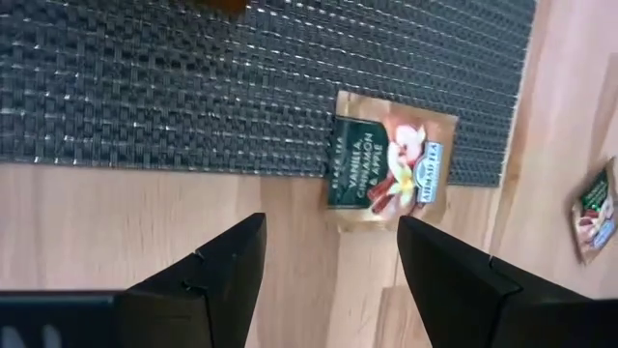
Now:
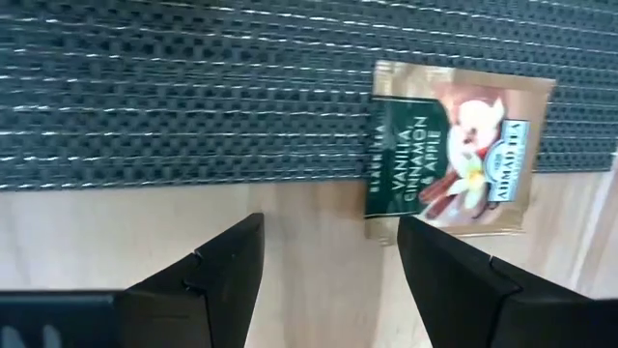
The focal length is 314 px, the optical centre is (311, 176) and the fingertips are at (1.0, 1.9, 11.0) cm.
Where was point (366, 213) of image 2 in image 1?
[328, 205]
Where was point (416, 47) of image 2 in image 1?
[366, 85]
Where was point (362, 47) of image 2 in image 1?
[329, 80]
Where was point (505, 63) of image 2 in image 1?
[425, 102]
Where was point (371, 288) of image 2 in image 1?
[329, 271]
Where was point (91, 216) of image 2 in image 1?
[106, 192]
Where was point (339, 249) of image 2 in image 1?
[305, 234]
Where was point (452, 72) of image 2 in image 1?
[390, 104]
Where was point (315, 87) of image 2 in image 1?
[294, 105]
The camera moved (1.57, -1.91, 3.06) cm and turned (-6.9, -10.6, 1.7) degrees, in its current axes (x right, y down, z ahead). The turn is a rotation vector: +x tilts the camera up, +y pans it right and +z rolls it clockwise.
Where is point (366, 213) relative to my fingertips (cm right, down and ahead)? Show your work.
Match in image 1: (328, 205)
Lens distortion: small
Without the rotation = (328, 205) rotated by (6.9, 10.6, -1.7) degrees = (388, 166)
Disparity in y = 166 - 213 = -47 px
Pixels from centre = 166 - 176 = -10 px
Depth = (focal length × move down - pixels from centre × move ahead) / disparity = (314 × (-1.91) - (-10) × 3.06) / (-47) = (-599.74 - (-30.6)) / (-47) = -569.14 / (-47) = 12.1 cm
Right of the camera = (x - centre x) × depth / focal length = (366 - 311) × 12.1 / 314 = 2.1 cm
Down from the camera = (y - centre y) × depth / focal length = (213 - 176) × 12.1 / 314 = 1.4 cm
Offset = (right, down, depth) - fingertips = (2.1, 1.4, 12.1) - (1.0, 1.9, 11.0) = (1.1, -0.5, 1.1) cm
Between the fingers? maybe
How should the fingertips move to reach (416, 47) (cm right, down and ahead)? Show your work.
Match in image 1: (366, 85)
Lens distortion: small
Without the rotation = (366, 85) rotated by (6.9, 10.6, -1.7) degrees = (429, 33)
Disparity in y = 33 - 47 = -14 px
Pixels from centre = 33 - 176 = -143 px
Depth = (focal length × move down - pixels from centre × move ahead) / disparity = (314 × (-1.91) - (-143) × 3.06) / (-14) = (-599.74 - (-437.58)) / (-14) = -162.16 / (-14) = 11.6 cm
Right of the camera = (x - centre x) × depth / focal length = (416 - 311) × 11.6 / 314 = 3.9 cm
Down from the camera = (y - centre y) × depth / focal length = (47 - 176) × 11.6 / 314 = -4.8 cm
Offset = (right, down, depth) - fingertips = (3.9, -4.8, 11.6) - (1.0, 1.9, 11.0) = (2.9, -6.7, 0.6) cm
Between the fingers? no
